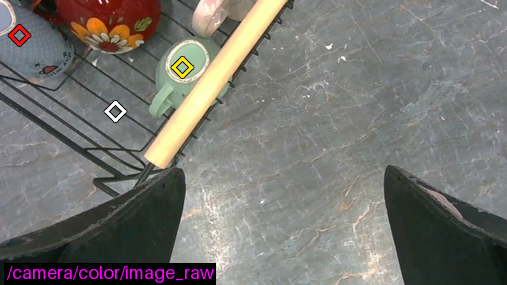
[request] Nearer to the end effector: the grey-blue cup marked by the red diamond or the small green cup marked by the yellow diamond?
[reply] The small green cup
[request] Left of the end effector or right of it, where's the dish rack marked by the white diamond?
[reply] Left
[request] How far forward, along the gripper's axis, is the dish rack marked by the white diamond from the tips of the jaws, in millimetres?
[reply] 228 millimeters
